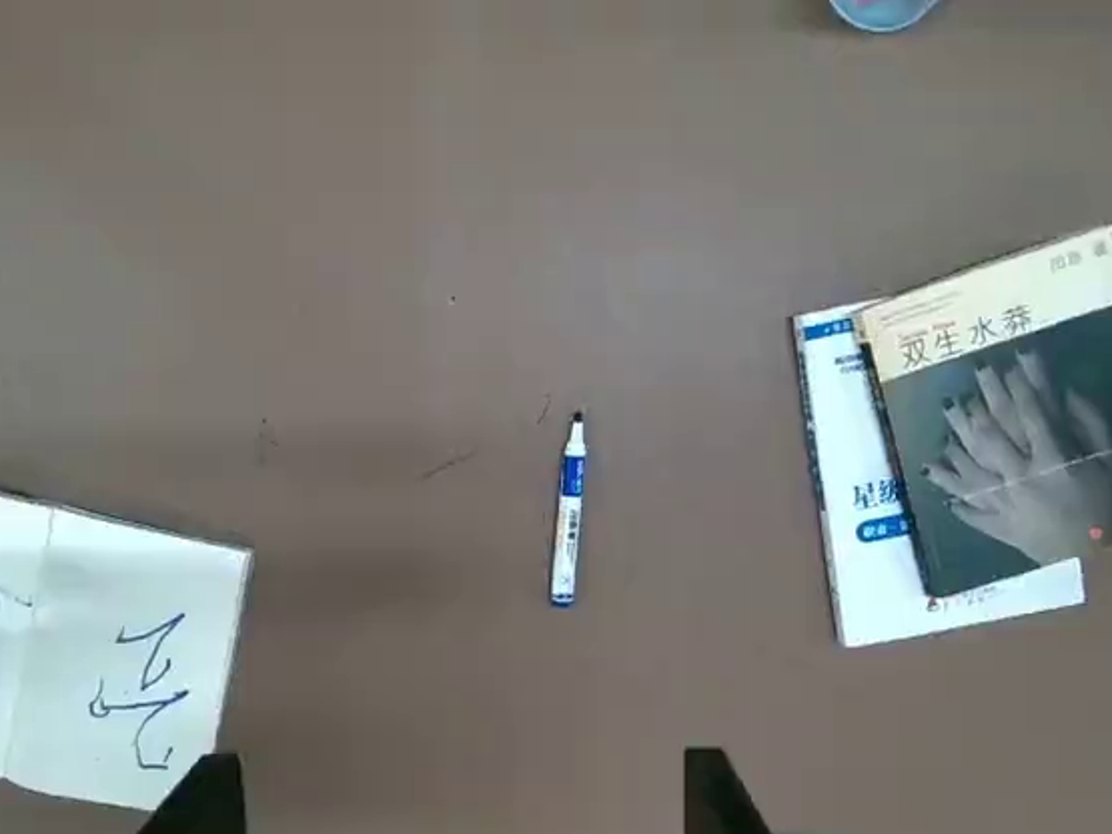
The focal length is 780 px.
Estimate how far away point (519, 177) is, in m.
0.512
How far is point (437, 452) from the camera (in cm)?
54.0
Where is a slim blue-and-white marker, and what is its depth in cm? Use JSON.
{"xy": [576, 450], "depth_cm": 53.0}
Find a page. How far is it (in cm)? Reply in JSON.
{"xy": [125, 676], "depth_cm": 55.8}
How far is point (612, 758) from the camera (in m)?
0.574
